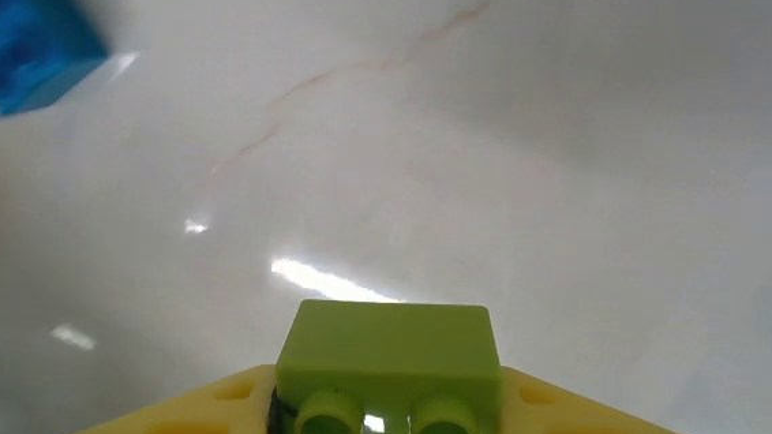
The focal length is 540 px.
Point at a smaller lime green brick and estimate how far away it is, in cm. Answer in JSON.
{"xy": [390, 388], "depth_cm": 7.3}
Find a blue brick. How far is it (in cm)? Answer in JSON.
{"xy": [21, 36], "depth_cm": 13.8}
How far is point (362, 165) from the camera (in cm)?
15.1
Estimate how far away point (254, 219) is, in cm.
16.5
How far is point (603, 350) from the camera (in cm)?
15.5
